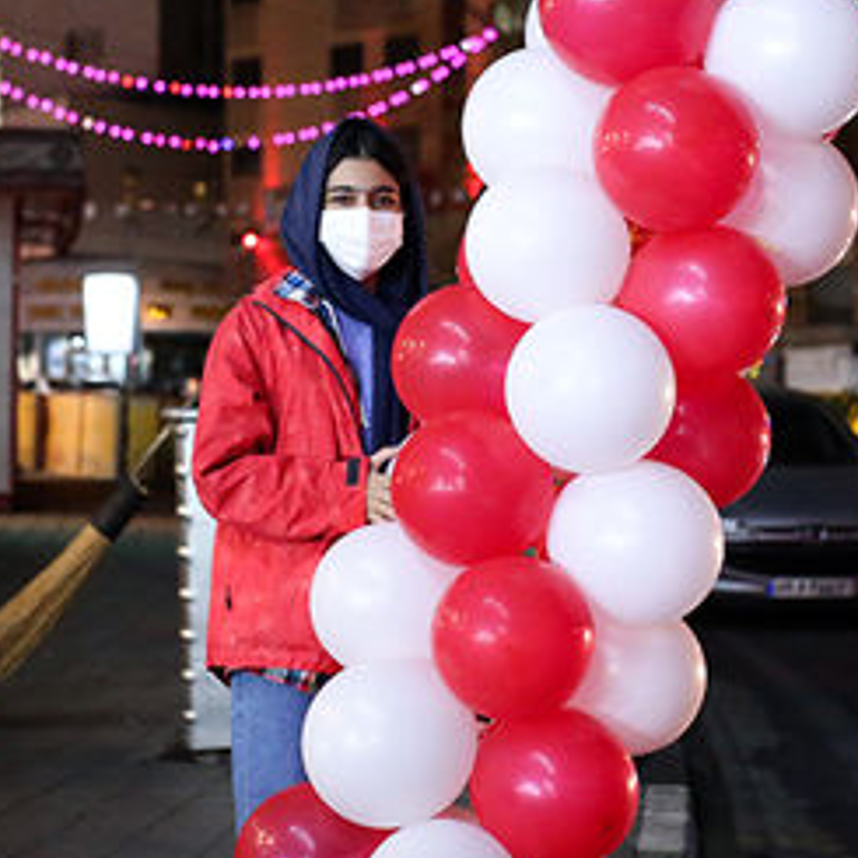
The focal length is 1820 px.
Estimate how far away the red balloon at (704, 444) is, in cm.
357.6
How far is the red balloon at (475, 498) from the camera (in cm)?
332.6
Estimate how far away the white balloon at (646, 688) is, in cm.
342.1
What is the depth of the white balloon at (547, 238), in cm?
340.8
